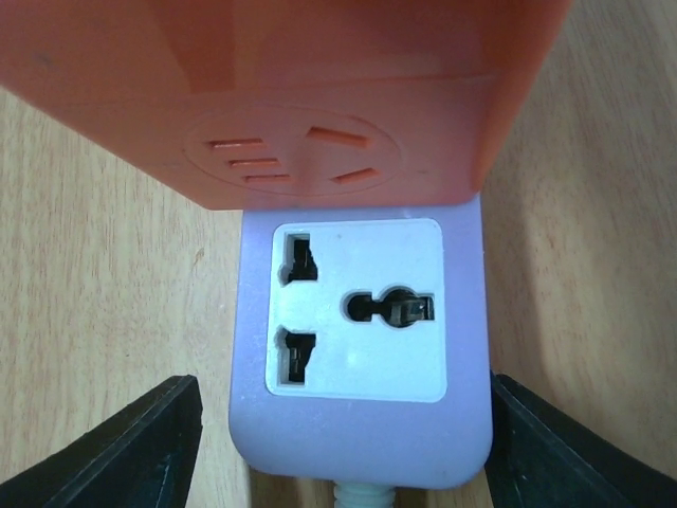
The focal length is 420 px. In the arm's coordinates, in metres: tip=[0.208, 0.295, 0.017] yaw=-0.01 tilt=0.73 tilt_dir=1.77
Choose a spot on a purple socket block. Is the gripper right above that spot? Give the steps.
Purple socket block: pixel (424, 445)
Going straight down, the gripper lands at: (338, 398)
Offset right in the image ≈ 0.019 m
Offset up in the image ≈ -0.006 m
Image right, in the arm's axes = (cos(yaw), sin(yaw)) = (cos(-0.01), sin(-0.01)) = (1.000, -0.010)
Image up, in the arm's axes = (-sin(yaw), cos(yaw)) = (0.010, 1.000)
Move = offset right × image right + offset up × image up = 0.019 × (1.000, -0.010) + (-0.006) × (0.010, 1.000) = (0.019, -0.006) m
Goal = tip + move = (0.208, 0.295) + (0.019, -0.006) = (0.227, 0.289) m
Distance to move = √(0.019² + (-0.006)²) = 0.01992 m
Lined up (within 0.02 m)? 0.01992 < 0.02, so yes
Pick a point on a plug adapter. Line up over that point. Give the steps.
Plug adapter: pixel (361, 383)
Going straight down, the gripper lands at: (338, 398)
Offset right in the image ≈ 0.008 m
Offset up in the image ≈ 0.004 m
Image right, in the arm's axes = (cos(yaw), sin(yaw)) = (cos(-0.01), sin(-0.01)) = (1.000, -0.010)
Image up, in the arm's axes = (-sin(yaw), cos(yaw)) = (0.010, 1.000)
Move = offset right × image right + offset up × image up = 0.008 × (1.000, -0.010) + 0.004 × (0.010, 1.000) = (0.008, 0.004) m
Goal = tip + move = (0.208, 0.295) + (0.008, 0.004) = (0.216, 0.299) m
Distance to move = √(0.008² + 0.004²) = 0.009 m
Lined up before moving (within 0.02 m)? 0.009 < 0.02, so yes
